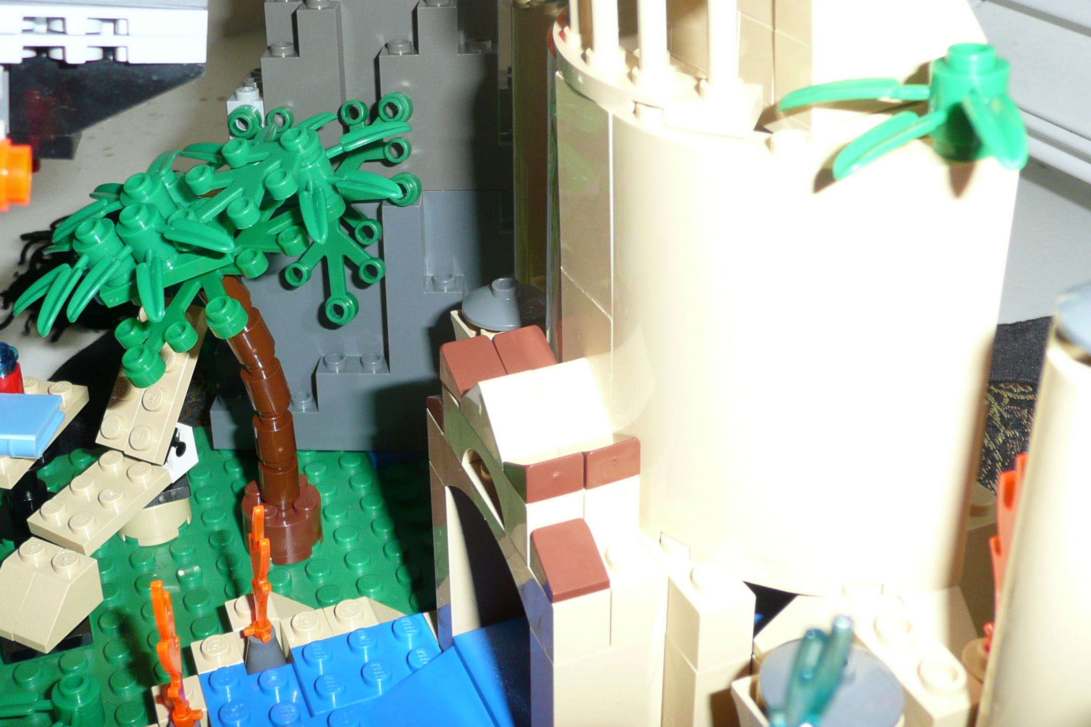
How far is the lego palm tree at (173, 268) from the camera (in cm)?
24.7
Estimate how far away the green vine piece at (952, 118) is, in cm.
13.7
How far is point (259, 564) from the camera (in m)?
0.21
